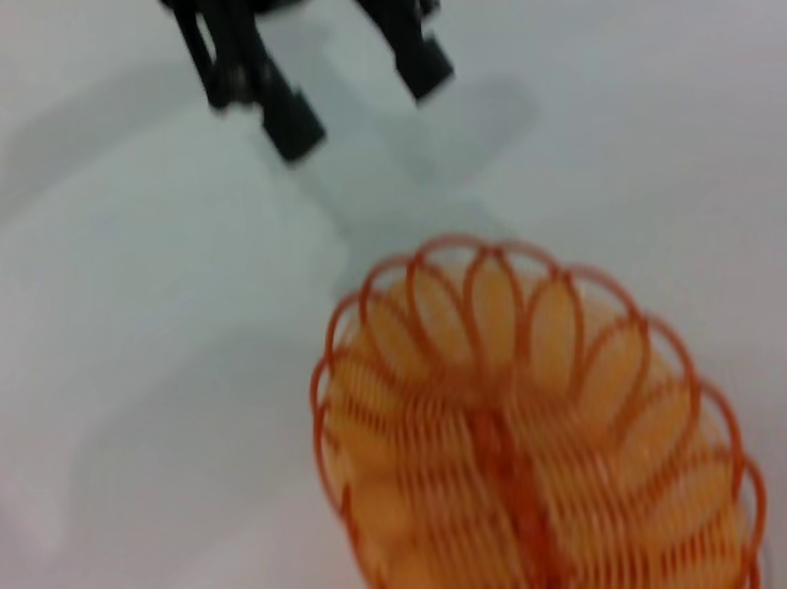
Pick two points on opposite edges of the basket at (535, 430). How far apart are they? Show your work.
True span ≈ 14.3 cm
Opposite edges: (312, 412), (732, 412)
Span in the image = 732 - 312 = 420 px
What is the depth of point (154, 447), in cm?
38.1
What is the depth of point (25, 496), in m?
0.369
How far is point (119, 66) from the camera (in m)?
0.597
